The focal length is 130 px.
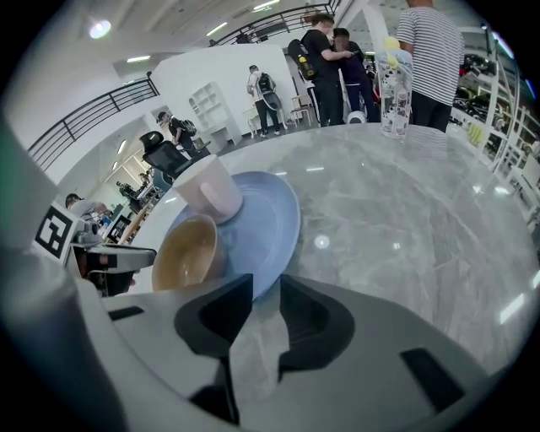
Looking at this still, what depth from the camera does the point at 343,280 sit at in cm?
10.8

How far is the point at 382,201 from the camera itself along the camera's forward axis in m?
0.14

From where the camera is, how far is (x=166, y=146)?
1122 mm

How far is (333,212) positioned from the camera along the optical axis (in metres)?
0.16

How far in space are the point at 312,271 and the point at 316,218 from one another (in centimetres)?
6.9

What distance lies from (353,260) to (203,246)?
18.5cm

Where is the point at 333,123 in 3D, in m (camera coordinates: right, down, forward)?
(0.854, -1.165, 1.352)

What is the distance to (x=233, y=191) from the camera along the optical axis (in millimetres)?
202

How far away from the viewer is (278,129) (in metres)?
2.84

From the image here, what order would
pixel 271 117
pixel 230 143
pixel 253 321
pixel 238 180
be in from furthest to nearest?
pixel 230 143, pixel 271 117, pixel 238 180, pixel 253 321

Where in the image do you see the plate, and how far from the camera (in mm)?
[271,228], 156 mm

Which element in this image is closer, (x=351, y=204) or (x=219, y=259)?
(x=219, y=259)

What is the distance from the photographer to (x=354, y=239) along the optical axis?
128 mm

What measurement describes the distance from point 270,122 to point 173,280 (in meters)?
3.87

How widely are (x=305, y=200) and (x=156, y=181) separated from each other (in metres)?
1.93

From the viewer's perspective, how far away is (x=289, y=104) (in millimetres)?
2609

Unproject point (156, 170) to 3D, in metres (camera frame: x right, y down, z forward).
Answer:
(-1.429, -0.546, 1.269)

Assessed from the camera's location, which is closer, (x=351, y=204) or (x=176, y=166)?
(x=351, y=204)
